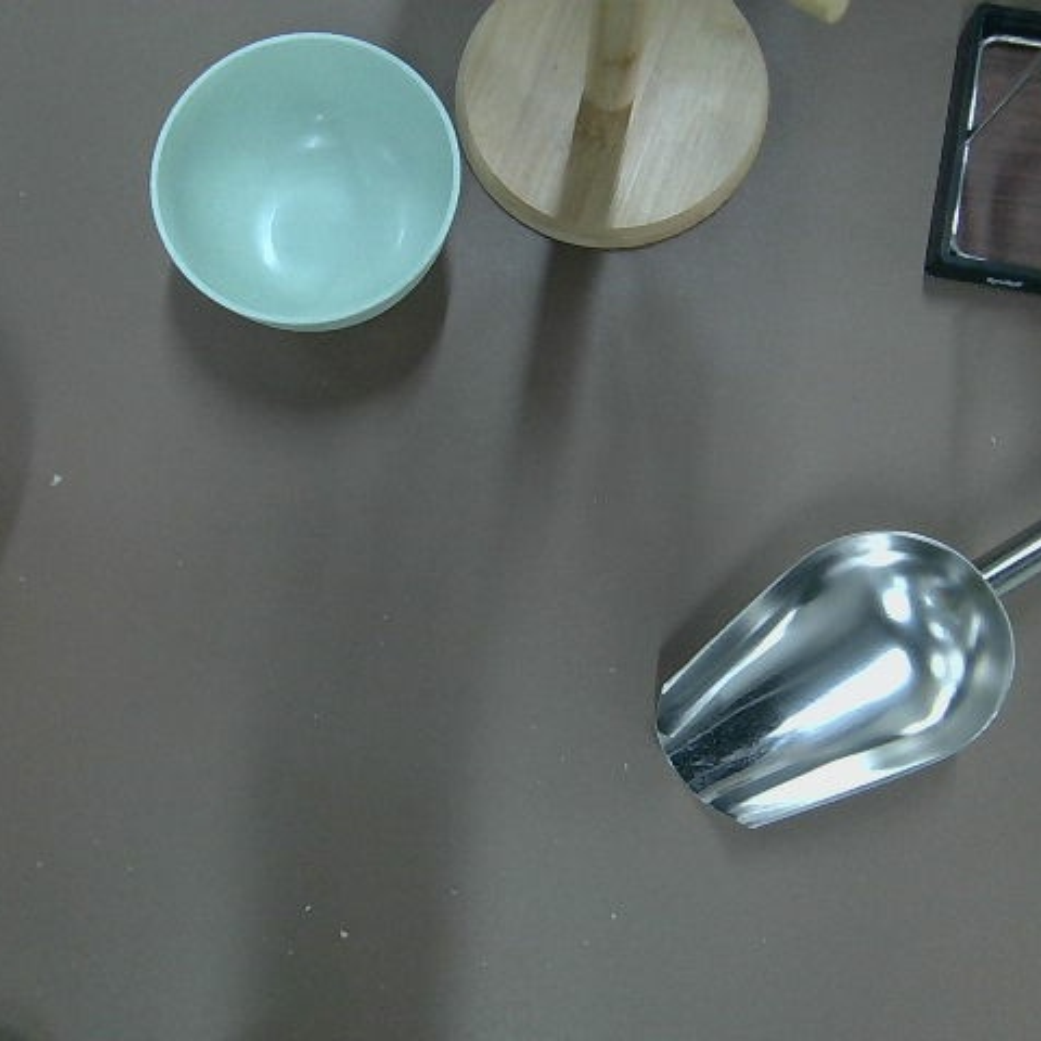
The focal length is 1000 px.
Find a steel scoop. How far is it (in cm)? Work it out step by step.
Pixel: (868, 662)
Edges: (887, 532), (968, 740)
Span in the image = √((968 - 887)² + (740 - 532)²) = 223 px
Actual span ≈ 8.9 cm
Distance from the camera = focal length · actual span / span in the image = 1000 · 8.9 / 223 = 39.9 cm
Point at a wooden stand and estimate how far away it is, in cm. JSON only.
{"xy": [608, 113], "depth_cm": 47.8}
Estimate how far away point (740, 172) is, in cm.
47.7
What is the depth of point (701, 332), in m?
0.474
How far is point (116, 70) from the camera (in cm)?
50.6
